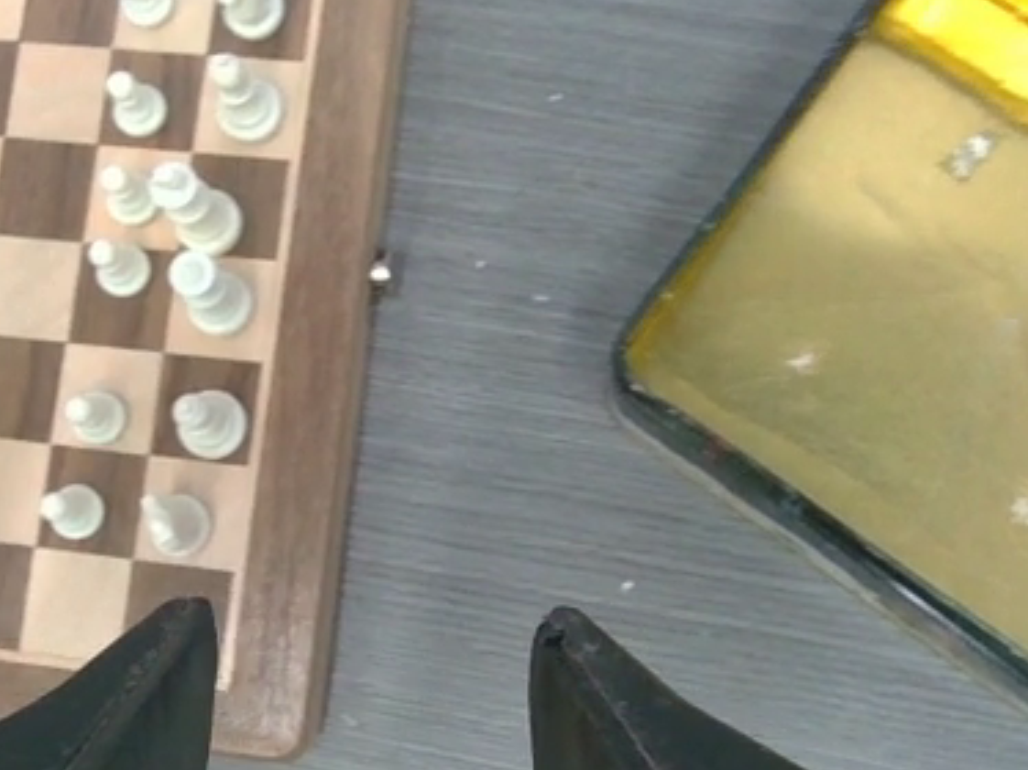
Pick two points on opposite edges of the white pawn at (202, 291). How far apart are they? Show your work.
Real size ≈ 2.7 cm
Edges: (170, 268), (246, 323)
Apparent size = sqrt((246 - 170)^2 + (323 - 268)^2) = 94 px
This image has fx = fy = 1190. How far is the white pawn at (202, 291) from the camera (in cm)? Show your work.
Depth = focal length * real size / apparent size = 1190 * 2.7 / 94 = 34.2 cm
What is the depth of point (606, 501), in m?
0.36
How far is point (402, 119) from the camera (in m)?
0.37
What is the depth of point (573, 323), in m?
0.36
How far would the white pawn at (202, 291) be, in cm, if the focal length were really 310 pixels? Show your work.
Depth = focal length * real size / apparent size = 310 * 2.7 / 94 = 8.9 cm
